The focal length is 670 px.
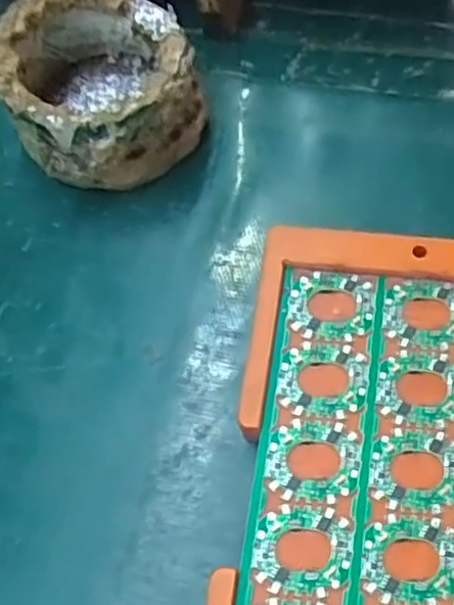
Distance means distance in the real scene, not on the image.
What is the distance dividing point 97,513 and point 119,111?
164mm

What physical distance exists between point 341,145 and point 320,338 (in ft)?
0.37

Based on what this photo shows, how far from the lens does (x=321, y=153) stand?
1.102ft

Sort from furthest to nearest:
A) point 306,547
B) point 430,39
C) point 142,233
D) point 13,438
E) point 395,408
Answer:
1. point 430,39
2. point 142,233
3. point 13,438
4. point 395,408
5. point 306,547

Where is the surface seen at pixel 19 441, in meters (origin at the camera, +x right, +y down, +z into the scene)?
(-0.081, 0.057, 0.279)

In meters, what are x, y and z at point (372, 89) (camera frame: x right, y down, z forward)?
(0.075, -0.103, 0.353)

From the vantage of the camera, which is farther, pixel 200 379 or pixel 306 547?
pixel 200 379

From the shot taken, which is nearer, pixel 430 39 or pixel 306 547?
pixel 306 547

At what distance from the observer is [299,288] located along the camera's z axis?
0.28 meters

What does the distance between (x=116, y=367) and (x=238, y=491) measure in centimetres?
7.5

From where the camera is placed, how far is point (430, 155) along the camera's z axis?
0.33 metres

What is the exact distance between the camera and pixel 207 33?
1.240 feet

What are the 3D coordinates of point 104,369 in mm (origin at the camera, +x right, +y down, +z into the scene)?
(-49, 30, 291)

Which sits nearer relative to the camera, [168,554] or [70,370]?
[168,554]

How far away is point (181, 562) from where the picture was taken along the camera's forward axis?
243 millimetres

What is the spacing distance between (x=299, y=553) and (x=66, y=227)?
0.18m

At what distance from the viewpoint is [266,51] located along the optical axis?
372 mm

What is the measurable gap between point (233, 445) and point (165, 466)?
0.03m

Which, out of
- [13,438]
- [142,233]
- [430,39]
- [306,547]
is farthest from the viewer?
[430,39]

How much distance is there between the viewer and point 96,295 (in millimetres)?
312

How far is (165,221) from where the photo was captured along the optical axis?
1.079 feet

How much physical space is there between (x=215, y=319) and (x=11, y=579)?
0.426 ft

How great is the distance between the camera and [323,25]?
1.237 ft
